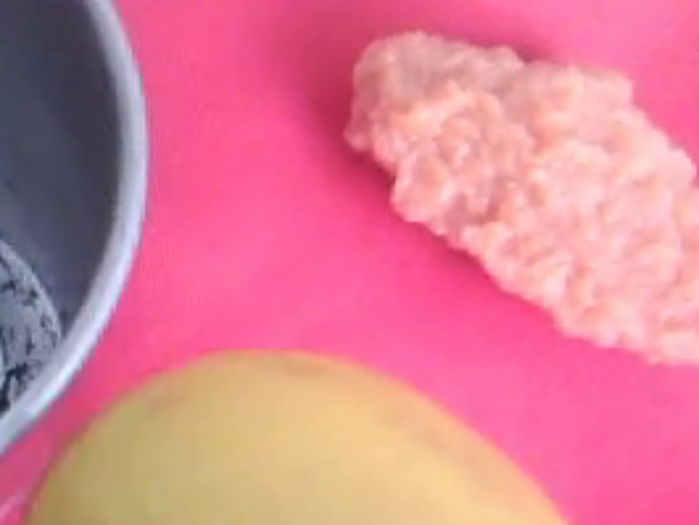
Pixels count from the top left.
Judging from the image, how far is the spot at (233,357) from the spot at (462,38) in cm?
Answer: 12.0 cm
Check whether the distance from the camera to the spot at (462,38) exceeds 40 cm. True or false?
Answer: false
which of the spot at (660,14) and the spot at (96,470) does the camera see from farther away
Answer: the spot at (660,14)
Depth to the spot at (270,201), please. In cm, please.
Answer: 21.0 cm
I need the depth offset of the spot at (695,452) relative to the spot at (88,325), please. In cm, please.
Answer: 9.0 cm
